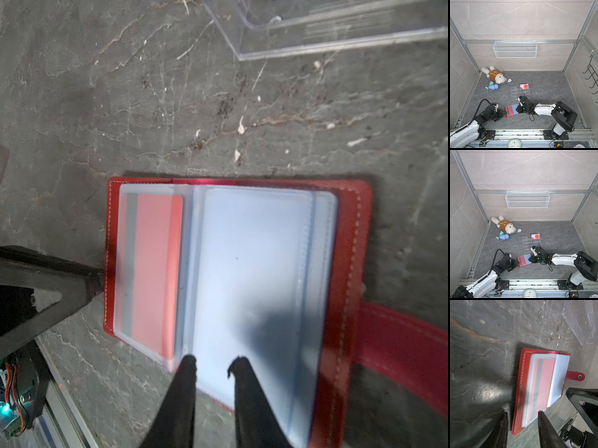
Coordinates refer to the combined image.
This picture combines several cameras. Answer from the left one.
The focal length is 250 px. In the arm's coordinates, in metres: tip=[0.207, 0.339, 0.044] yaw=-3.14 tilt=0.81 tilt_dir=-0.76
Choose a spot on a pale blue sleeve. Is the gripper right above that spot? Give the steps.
Pale blue sleeve: pixel (259, 271)
Spot straight below the gripper: (243, 346)
Error right in the picture ≈ 0.009 m
Error up in the picture ≈ 0.032 m
Picture right, in the arm's axes = (cos(yaw), sin(yaw)) = (cos(-3.14), sin(-3.14)) = (-1.000, -0.002)
Picture up, in the arm's axes = (-sin(yaw), cos(yaw)) = (0.002, -1.000)
Move = error right · picture right + error up · picture up = 0.009 · (-1.000, -0.002) + 0.032 · (0.002, -1.000) = (-0.009, -0.032) m
New position = tip + move = (0.207, 0.339) + (-0.009, -0.032) = (0.198, 0.307) m
Distance to move = √((-0.009)² + (-0.032)²) = 0.033 m
Lined up (within 0.02 m)? 0.033 ≥ 0.02, so no
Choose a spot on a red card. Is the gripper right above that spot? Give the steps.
Red card: pixel (155, 271)
Spot straight below the gripper: (243, 346)
Error right in the picture ≈ -0.057 m
Error up in the picture ≈ 0.027 m
Picture right, in the arm's axes = (cos(yaw), sin(yaw)) = (cos(-3.14), sin(-3.14)) = (-1.000, -0.002)
Picture up, in the arm's axes = (-sin(yaw), cos(yaw)) = (0.002, -1.000)
Move = error right · picture right + error up · picture up = -0.057 · (-1.000, -0.002) + 0.027 · (0.002, -1.000) = (0.057, -0.027) m
New position = tip + move = (0.207, 0.339) + (0.057, -0.027) = (0.264, 0.312) m
Distance to move = √(0.057² + (-0.027)²) = 0.063 m
Lined up (within 0.02 m)? 0.063 ≥ 0.02, so no
